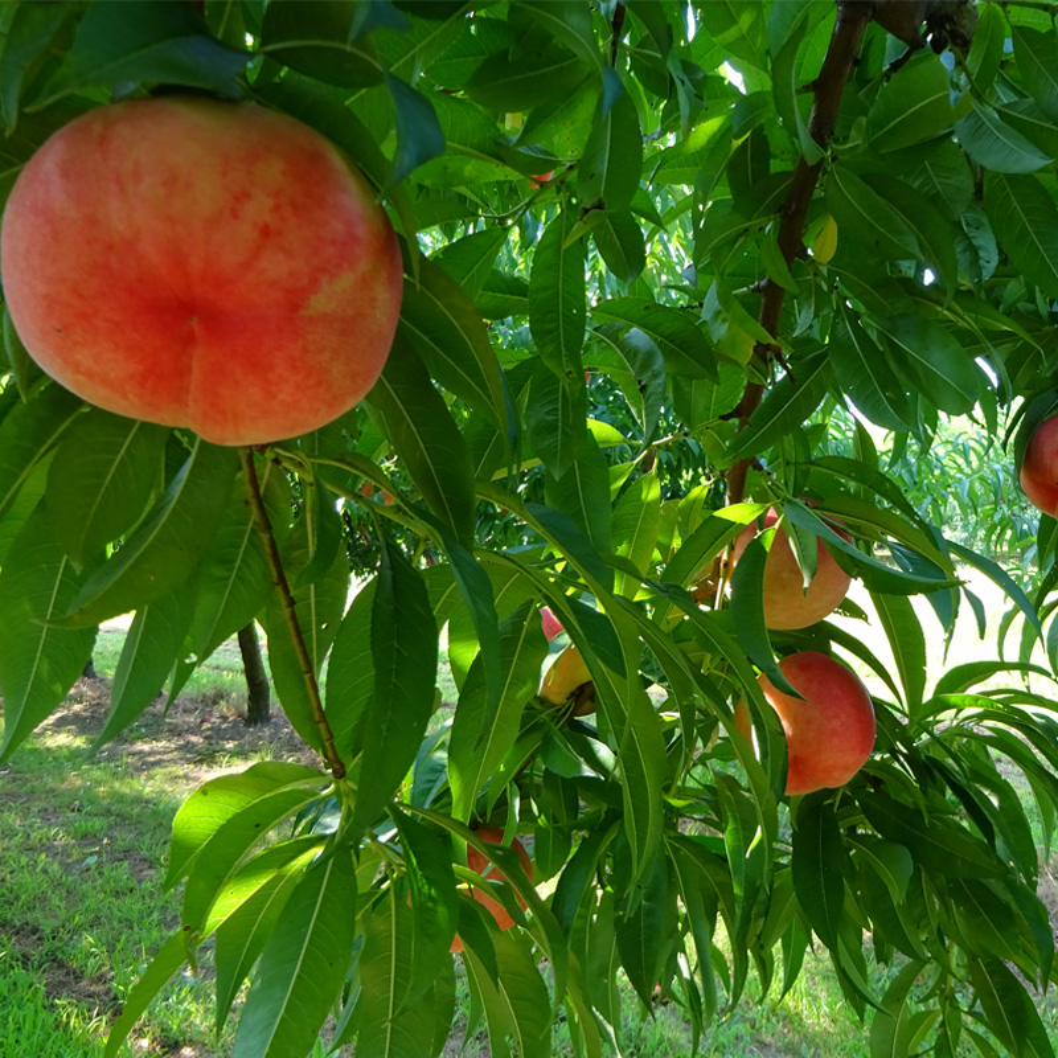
### open gripper how much for the large ripe peach located at (819, 721) in metres?
0.077

### What's the 3D distance the large ripe peach located at (819, 721) to the leaf stem located at (290, 610) in metres?
0.372

